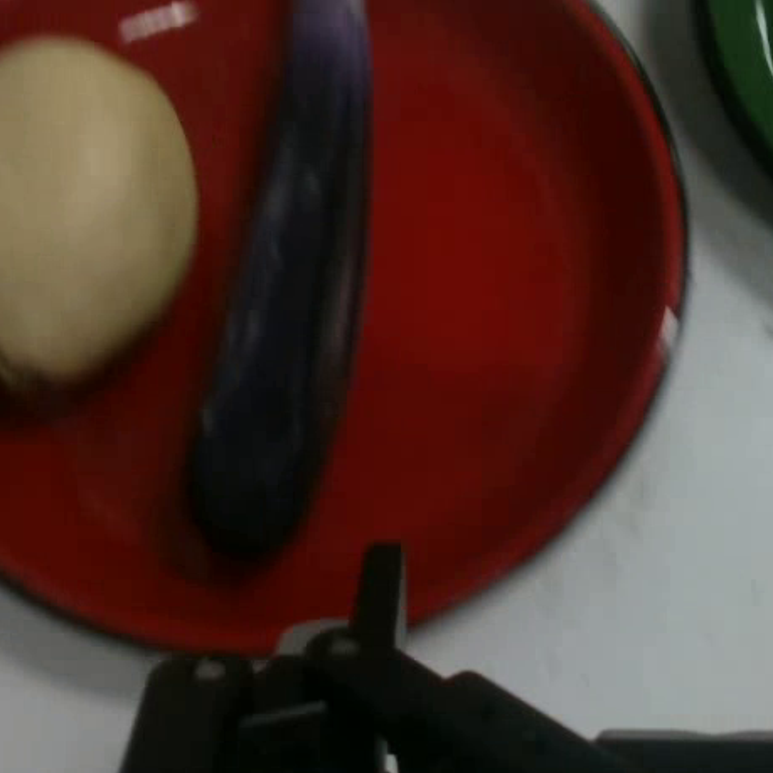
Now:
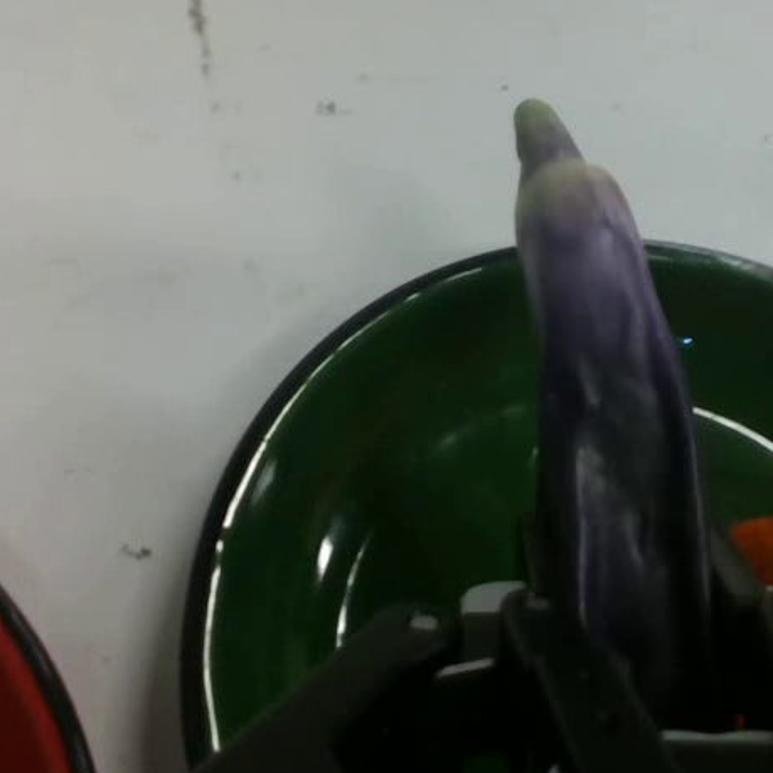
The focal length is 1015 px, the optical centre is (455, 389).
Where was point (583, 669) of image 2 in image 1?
on the gripper
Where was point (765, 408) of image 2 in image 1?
out of view
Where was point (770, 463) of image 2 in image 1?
out of view
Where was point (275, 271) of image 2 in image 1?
out of view
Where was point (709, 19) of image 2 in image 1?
out of view
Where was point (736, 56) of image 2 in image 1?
out of view
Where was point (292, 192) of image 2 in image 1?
out of view
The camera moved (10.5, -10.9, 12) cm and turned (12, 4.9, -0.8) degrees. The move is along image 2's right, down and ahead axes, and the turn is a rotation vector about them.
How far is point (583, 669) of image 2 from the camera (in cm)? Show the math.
In image 1: it moves with the camera, so can't triangulate
Depth ≈ 11.3 cm
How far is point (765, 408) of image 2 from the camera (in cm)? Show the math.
In image 1: out of view, so can't triangulate
Depth ≈ 29.1 cm
